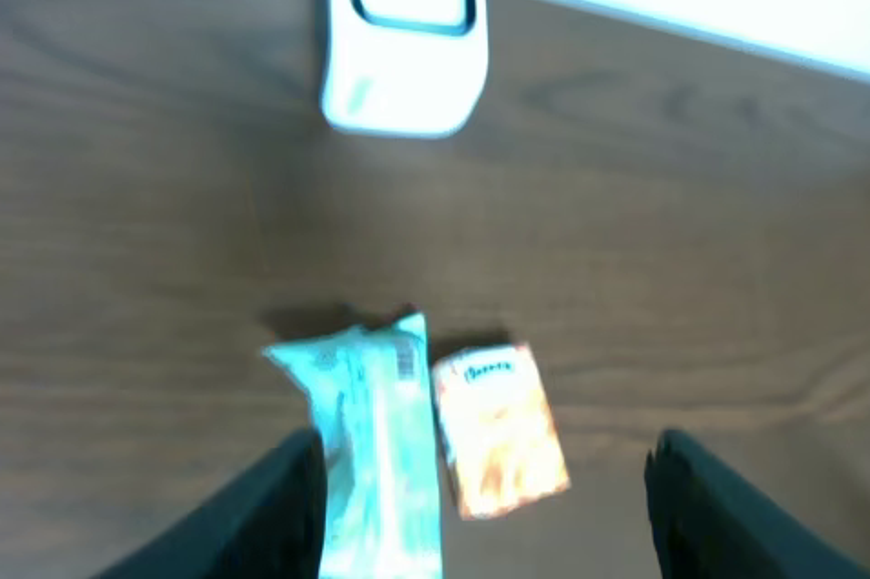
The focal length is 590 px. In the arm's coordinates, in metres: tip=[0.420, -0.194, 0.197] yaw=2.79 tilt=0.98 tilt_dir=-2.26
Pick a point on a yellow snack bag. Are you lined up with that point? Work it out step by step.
Yellow snack bag: pixel (501, 441)
Going straight down, the gripper lands at: (277, 504)
Gap right in the picture: about 0.097 m
Gap up in the picture: about 0.030 m
Picture right, in the arm's axes = (cos(yaw), sin(yaw)) = (cos(2.79), sin(2.79)) = (-0.939, 0.344)
Picture up, in the arm's axes = (-sin(yaw), cos(yaw)) = (-0.344, -0.939)
Move = gap right * picture right + gap up * picture up = 0.097 * (-0.939, 0.344) + 0.030 * (-0.344, -0.939) = (-0.101, 0.005) m
New position = tip + move = (0.420, -0.194) + (-0.101, 0.005) = (0.319, -0.189) m
Distance to move = sqrt((-0.101)^2 + 0.005^2) = 0.101 m
Lined up (within 0.02 m)? 0.101 >= 0.02, so no
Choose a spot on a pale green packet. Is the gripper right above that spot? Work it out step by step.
Pale green packet: pixel (359, 368)
Going straight down, the gripper lands at: (277, 504)
Gap right in the picture: about 0.026 m
Gap up in the picture: about 0.060 m
Picture right, in the arm's axes = (cos(yaw), sin(yaw)) = (cos(2.79), sin(2.79)) = (-0.939, 0.344)
Picture up, in the arm's axes = (-sin(yaw), cos(yaw)) = (-0.344, -0.939)
Move = gap right * picture right + gap up * picture up = 0.026 * (-0.939, 0.344) + 0.060 * (-0.344, -0.939) = (-0.045, -0.047) m
New position = tip + move = (0.420, -0.194) + (-0.045, -0.047) = (0.375, -0.241) m
Distance to move = sqrt((-0.045)^2 + (-0.047)^2) = 0.065 m
Lined up (within 0.02 m)? 0.065 >= 0.02, so no
